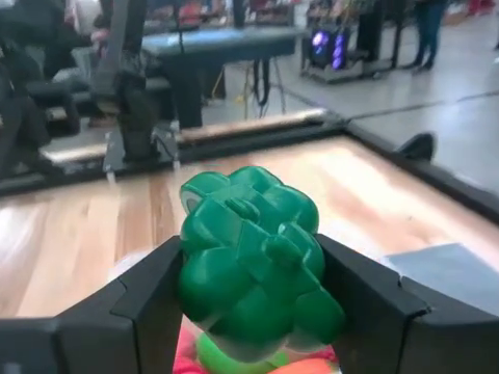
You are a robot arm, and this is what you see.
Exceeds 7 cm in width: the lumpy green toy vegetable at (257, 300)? no
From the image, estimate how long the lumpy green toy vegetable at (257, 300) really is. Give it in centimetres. around 5.1 cm
